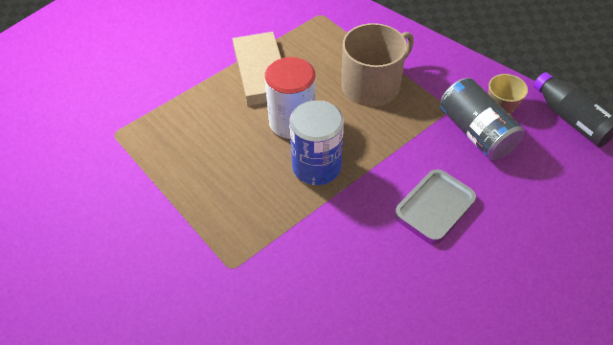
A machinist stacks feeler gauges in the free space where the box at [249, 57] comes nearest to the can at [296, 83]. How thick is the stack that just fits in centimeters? 1.5cm
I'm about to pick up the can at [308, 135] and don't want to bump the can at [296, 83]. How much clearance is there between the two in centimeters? 2.2cm
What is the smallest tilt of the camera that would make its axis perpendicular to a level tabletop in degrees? 36 deg
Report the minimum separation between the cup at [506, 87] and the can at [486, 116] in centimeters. 0.7cm
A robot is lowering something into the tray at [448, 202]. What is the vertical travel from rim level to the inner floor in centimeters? 0.8cm
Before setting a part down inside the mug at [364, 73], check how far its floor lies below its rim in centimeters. 8.6cm
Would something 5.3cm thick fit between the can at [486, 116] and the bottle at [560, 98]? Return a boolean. true
